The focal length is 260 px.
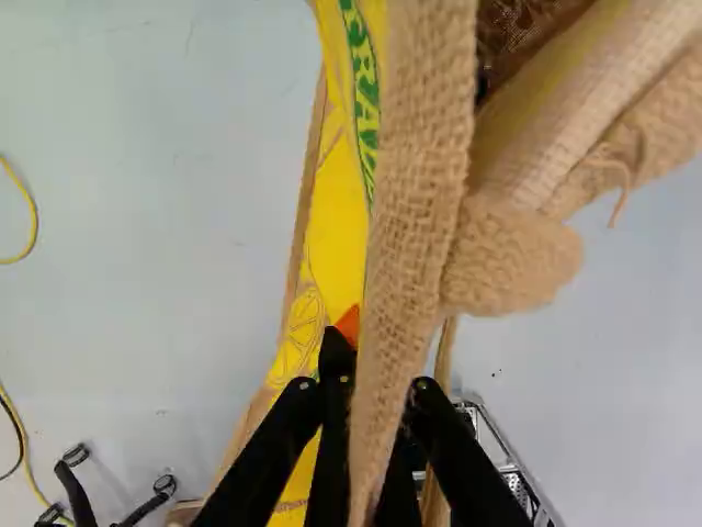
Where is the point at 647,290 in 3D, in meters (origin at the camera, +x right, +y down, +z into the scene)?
(0.917, 0.048, 0.806)

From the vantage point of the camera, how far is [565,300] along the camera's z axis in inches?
31.89

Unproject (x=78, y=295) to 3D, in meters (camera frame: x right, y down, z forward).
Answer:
(-0.935, 0.068, 0.842)

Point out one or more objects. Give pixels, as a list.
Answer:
- bag (337, 224)

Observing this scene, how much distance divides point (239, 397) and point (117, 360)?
1.428ft

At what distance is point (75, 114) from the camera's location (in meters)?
0.737

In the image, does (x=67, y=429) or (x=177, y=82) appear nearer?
(x=177, y=82)

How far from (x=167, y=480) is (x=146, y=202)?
3.222 feet

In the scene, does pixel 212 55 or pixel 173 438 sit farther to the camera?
pixel 173 438

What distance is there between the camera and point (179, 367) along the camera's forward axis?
884mm

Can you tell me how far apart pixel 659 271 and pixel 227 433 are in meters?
1.523

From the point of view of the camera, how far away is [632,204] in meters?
0.764

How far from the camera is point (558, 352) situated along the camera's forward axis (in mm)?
848

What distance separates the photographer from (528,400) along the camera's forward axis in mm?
877

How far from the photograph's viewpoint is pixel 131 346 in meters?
0.870

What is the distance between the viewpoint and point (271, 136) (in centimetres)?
74.7

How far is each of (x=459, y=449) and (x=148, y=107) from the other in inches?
41.78

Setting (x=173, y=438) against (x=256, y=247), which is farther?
(x=173, y=438)
